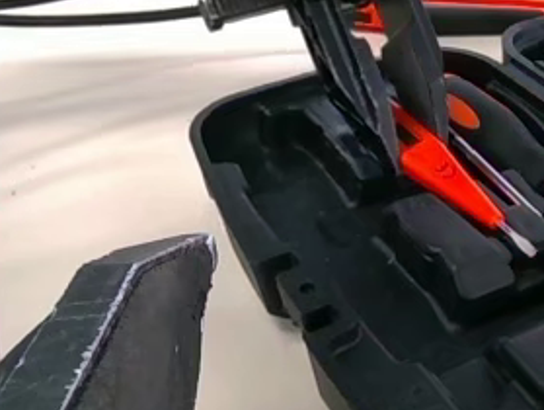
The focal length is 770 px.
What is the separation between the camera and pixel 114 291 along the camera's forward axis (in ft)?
0.25

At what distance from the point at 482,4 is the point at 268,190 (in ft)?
0.66

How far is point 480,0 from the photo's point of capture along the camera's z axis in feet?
1.39

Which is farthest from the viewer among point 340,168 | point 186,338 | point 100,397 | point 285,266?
point 340,168

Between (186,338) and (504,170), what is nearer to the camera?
(186,338)

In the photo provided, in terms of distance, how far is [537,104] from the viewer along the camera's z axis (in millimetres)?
310

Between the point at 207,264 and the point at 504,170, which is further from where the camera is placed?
the point at 504,170

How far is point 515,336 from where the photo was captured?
0.697 ft

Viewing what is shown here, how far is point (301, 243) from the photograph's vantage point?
10.86 inches

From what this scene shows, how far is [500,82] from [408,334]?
146 mm

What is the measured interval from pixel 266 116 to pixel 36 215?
0.10 metres

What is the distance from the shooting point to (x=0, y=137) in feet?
1.24

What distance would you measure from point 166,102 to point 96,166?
0.195 ft

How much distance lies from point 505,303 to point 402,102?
104 millimetres

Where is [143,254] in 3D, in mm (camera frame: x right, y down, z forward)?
(-13, 5, 85)

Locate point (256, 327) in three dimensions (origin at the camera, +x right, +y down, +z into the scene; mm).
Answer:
(-5, 42, 265)

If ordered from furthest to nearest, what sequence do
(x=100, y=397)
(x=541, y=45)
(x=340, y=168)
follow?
(x=541, y=45) > (x=340, y=168) > (x=100, y=397)

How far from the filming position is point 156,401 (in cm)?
7.9

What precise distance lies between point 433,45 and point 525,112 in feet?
0.17

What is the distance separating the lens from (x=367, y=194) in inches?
11.36

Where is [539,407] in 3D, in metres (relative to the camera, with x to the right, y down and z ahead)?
(0.072, 0.055, 0.197)

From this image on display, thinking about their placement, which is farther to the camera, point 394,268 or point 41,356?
point 394,268

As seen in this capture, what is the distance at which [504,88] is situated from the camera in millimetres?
327
